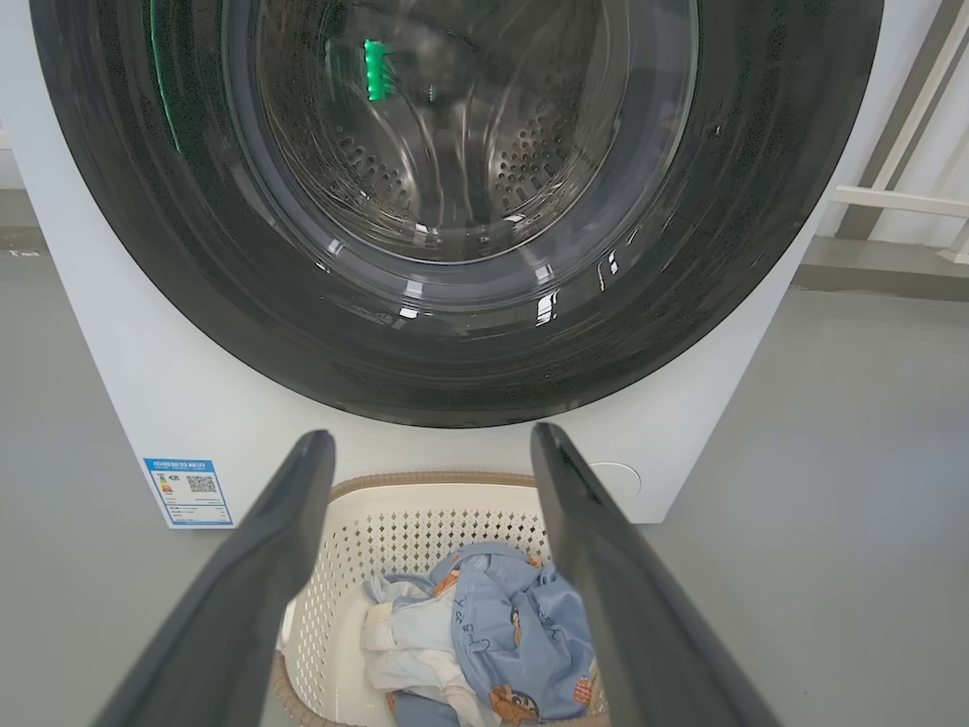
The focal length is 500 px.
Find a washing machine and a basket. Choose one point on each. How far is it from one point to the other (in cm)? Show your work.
Washing machine: pixel (428, 218), depth ≈ 41.0 cm
Basket: pixel (405, 516), depth ≈ 50.6 cm
Offset in the image plane ≈ 27.7 cm
Depth offset = 50.6 − 41.0 = 9.6 cm
Straight-line distance = √(offset in the image plane² + depth offset²) = √(27.7² + 9.6²) = 29.3 cm
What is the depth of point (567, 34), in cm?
33.6
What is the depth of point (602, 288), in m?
0.381
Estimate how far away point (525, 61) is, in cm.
34.9
